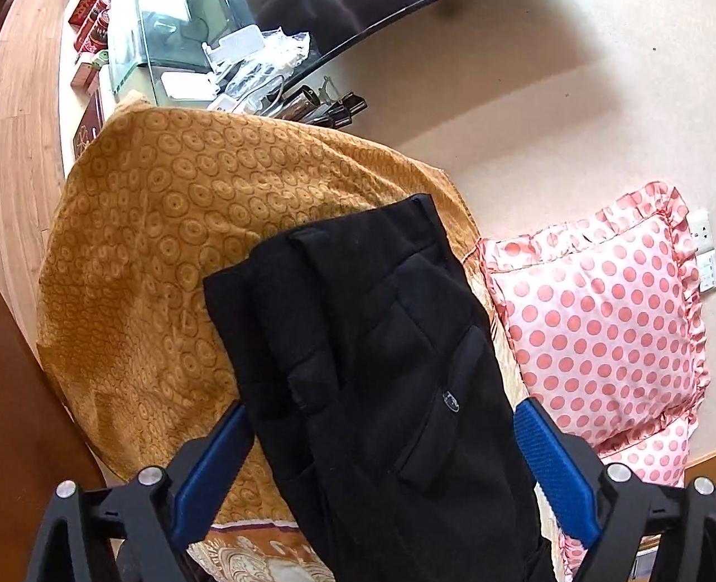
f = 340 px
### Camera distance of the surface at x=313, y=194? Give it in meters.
0.177 m from the camera.

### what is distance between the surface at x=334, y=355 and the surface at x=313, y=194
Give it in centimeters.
My estimate is 9.4 cm.

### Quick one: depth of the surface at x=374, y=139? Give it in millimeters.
Somewhere near 686 mm.

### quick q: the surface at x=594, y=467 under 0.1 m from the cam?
yes

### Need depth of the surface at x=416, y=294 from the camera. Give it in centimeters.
That's 17.8 cm.

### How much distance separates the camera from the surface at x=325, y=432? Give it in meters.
Approximately 0.104 m.

